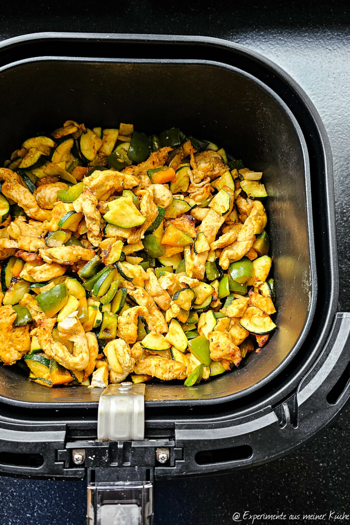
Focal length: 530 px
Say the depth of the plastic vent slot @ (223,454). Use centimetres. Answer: 34 cm
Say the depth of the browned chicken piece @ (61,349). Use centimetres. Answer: 39 cm
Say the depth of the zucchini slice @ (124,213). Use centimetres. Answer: 42 cm
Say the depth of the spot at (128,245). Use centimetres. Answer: 44 cm
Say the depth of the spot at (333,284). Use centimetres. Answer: 34 cm
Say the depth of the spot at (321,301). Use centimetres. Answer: 36 cm
